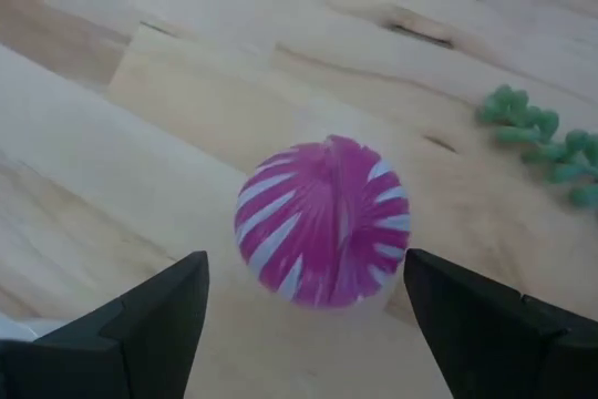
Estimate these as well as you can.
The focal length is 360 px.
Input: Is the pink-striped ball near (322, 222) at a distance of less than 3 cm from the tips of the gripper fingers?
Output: Yep
